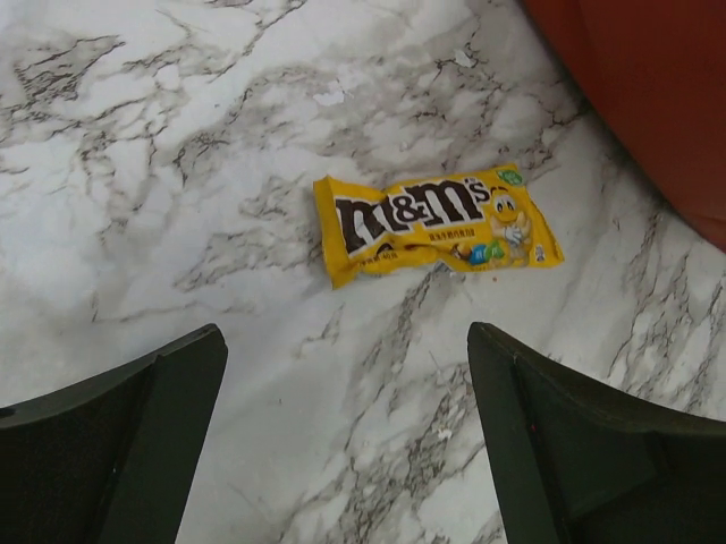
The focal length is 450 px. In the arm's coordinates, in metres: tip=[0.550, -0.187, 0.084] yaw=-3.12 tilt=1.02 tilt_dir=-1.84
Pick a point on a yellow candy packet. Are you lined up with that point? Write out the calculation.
Yellow candy packet: at (474, 221)
Where the gripper would land, going straight down: (295, 328)
Gap right in the image: about 0.075 m
Gap up in the image: about 0.049 m
Image right, in the arm's axes = (cos(yaw), sin(yaw)) = (cos(-3.12), sin(-3.12)) = (-1.000, -0.022)
Image up, in the arm's axes = (-sin(yaw), cos(yaw)) = (0.022, -1.000)
Move = gap right * image right + gap up * image up = 0.075 * (-1.000, -0.022) + 0.049 * (0.022, -1.000) = (-0.074, -0.051) m
Goal = tip + move = (0.550, -0.187) + (-0.074, -0.051) = (0.476, -0.238) m
Distance to move = sqrt((-0.074)^2 + (-0.051)^2) = 0.090 m
Lined up (within 0.02 m)? 0.090 >= 0.02, so no
